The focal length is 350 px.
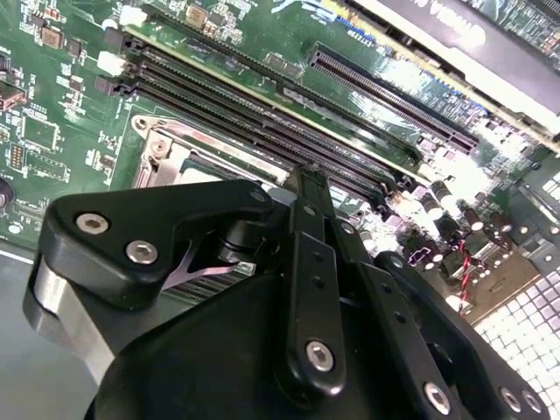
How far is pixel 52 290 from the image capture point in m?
0.073

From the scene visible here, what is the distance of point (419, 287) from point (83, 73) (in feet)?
0.546

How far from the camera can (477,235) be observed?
7.87 inches

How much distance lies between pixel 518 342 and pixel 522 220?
64 mm

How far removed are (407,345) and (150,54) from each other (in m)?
0.146

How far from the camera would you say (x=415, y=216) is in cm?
20.1

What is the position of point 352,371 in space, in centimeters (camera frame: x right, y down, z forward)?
(1.5, 3.4, 7.2)

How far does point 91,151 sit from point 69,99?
0.028 meters

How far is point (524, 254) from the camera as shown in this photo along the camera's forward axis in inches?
7.11

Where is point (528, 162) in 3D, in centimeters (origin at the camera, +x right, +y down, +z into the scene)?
(13.1, -2.4, 17.9)

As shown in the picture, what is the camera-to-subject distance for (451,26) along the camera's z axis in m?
0.081

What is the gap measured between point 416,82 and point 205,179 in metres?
0.111

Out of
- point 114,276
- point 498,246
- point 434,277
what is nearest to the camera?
point 114,276

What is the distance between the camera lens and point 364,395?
0.068 metres

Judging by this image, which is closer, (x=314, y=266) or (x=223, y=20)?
(x=314, y=266)

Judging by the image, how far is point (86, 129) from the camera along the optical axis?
173 millimetres

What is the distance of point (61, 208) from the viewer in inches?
2.82

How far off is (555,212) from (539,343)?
2.52 inches

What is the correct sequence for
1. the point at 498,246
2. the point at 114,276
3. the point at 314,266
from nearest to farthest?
the point at 114,276
the point at 314,266
the point at 498,246

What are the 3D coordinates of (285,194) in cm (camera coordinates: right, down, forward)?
(0.2, -0.5, 13.4)

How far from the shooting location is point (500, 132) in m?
0.170

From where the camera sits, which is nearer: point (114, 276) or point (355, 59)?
point (114, 276)

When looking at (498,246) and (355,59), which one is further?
(498,246)
